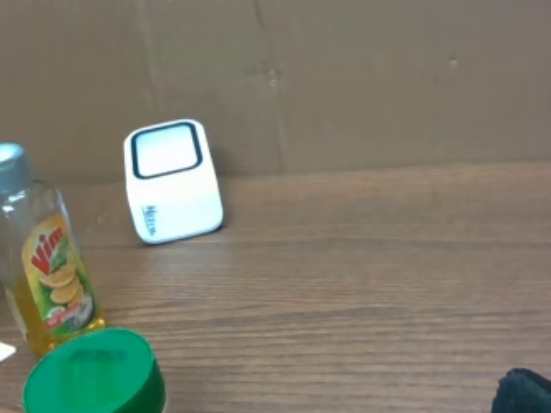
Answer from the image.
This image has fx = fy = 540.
> Which of these two is further from the camera: the spot at pixel (145, 20), the spot at pixel (58, 392)?
[A] the spot at pixel (145, 20)
[B] the spot at pixel (58, 392)
A
> Which is nearer to the camera, would you say: the spot at pixel (299, 277) or the spot at pixel (292, 88)?
[A] the spot at pixel (292, 88)
[B] the spot at pixel (299, 277)
B
> Along the viewing direction, how far away is the spot at pixel (331, 108)?
[A] 394mm
[B] 607mm
B
> What's the depth of the spot at pixel (394, 70) in this frame?
[A] 572mm
[B] 281mm
A
> Depth reading at the spot at pixel (400, 160)?
[A] 617mm
[B] 294mm
A
> How far is the spot at pixel (299, 277) to the spot at pixel (58, 392)?
[A] 238mm
[B] 57mm
[C] 117mm
A
